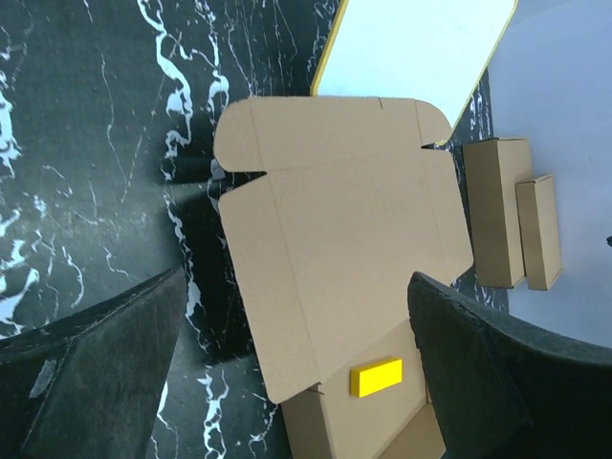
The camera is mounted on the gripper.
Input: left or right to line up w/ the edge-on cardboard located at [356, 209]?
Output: Right.
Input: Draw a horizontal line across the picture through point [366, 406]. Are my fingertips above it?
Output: Yes.
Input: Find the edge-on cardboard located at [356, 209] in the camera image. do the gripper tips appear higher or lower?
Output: Lower.
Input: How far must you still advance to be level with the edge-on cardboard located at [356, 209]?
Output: 17.3 centimetres.
